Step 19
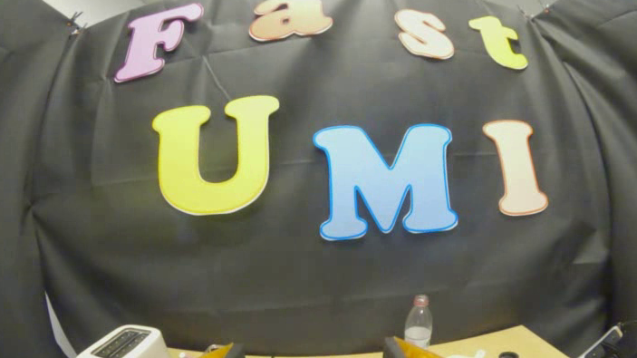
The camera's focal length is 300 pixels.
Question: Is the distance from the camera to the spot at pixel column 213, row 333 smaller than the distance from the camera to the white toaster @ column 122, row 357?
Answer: no

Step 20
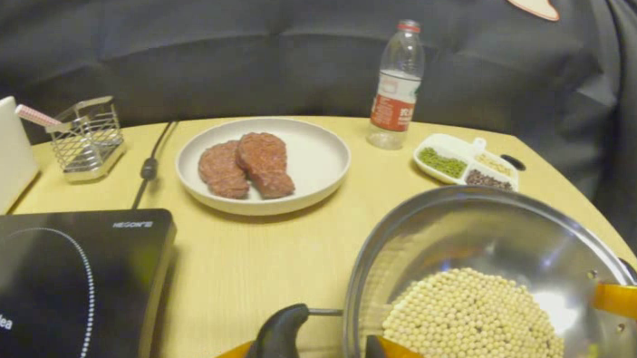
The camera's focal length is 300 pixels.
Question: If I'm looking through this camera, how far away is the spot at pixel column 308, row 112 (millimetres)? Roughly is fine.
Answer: 558 mm

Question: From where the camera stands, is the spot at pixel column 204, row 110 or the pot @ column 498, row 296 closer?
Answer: the pot @ column 498, row 296

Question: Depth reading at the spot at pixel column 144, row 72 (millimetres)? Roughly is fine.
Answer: 436 mm

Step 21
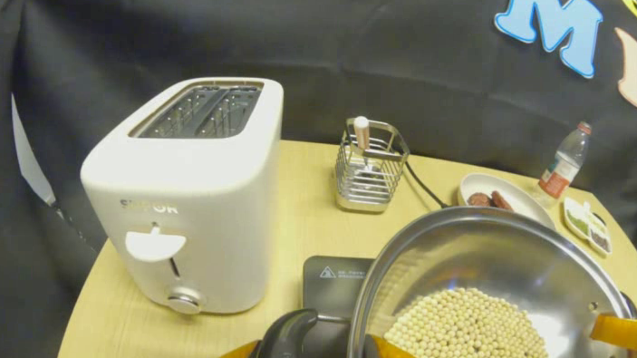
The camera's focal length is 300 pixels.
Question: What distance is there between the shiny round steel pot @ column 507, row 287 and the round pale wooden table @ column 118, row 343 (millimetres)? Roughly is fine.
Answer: 393 mm

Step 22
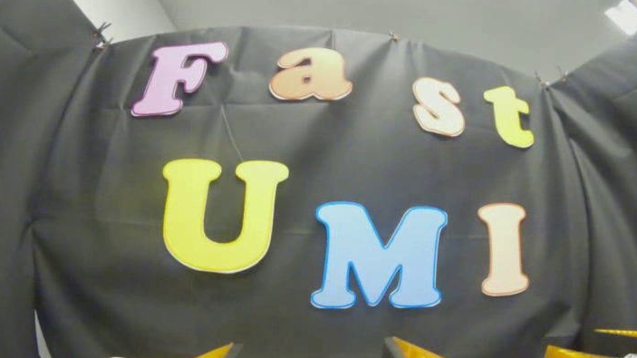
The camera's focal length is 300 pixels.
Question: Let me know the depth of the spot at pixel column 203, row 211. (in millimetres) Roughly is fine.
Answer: 737 mm

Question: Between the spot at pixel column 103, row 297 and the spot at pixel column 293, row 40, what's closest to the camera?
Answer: the spot at pixel column 103, row 297

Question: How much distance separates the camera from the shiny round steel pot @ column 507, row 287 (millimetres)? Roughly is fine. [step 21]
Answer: 226 mm

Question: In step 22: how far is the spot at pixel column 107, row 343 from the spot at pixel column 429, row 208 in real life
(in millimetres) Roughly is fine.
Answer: 1123 mm

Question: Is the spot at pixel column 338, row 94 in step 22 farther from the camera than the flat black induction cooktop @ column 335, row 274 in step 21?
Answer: yes

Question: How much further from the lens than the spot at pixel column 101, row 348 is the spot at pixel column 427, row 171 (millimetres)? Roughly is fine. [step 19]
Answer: 334 mm

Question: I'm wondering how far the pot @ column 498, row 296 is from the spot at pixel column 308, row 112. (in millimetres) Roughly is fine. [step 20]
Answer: 478 mm

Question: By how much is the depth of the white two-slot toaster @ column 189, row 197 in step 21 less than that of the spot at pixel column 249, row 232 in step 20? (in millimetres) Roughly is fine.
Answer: 129 mm

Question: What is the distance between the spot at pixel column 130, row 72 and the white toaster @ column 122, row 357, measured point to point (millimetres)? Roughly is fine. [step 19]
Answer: 932 mm

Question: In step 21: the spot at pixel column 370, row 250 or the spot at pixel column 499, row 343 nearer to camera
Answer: the spot at pixel column 499, row 343

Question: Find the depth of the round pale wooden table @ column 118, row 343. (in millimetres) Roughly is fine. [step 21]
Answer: 182 mm

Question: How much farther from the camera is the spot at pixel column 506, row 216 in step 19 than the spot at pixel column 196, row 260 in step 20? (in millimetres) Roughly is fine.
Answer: 464 mm

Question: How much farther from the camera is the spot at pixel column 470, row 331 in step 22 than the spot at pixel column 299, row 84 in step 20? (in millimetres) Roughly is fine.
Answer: 159 mm

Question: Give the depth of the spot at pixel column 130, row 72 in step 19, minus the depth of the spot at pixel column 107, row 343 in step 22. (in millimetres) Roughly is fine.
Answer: 167 mm

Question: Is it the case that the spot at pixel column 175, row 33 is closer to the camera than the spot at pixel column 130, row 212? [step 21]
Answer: no

